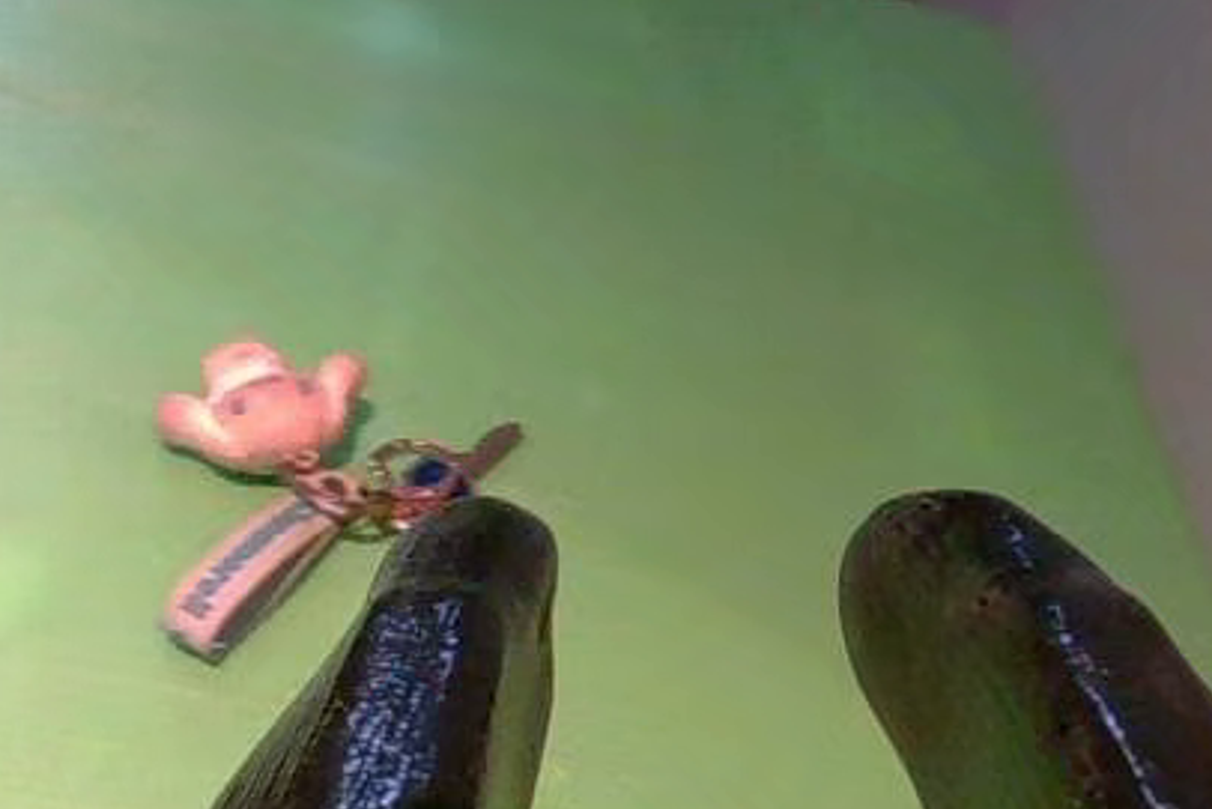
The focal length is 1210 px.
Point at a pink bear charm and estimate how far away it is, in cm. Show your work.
Location: (261, 419)
Endpoints: (170, 397), (344, 419)
Span in pixels = sqrt((344 - 170)^2 + (419 - 397)^2) = 175 px
Physical span: about 4.2 cm
Depth = focal length * physical span / span in pixels = 1210 * 4.2 / 175 = 29.0 cm
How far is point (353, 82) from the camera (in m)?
0.440
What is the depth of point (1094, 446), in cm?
41.7
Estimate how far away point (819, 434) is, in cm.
37.7
